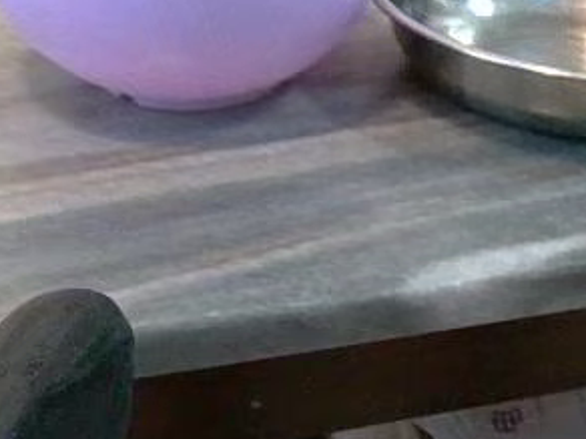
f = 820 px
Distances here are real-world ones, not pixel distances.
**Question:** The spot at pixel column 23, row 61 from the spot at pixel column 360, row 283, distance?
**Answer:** About 18.4 cm

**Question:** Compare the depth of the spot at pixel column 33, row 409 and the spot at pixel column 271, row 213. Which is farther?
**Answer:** The spot at pixel column 271, row 213

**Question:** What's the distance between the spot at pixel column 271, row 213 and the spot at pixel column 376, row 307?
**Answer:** About 4.8 cm

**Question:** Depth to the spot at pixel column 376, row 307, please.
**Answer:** About 21.2 cm

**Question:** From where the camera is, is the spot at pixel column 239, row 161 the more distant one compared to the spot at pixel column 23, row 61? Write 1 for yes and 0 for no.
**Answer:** 0

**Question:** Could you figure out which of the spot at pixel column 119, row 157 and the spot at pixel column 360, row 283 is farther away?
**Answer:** The spot at pixel column 119, row 157

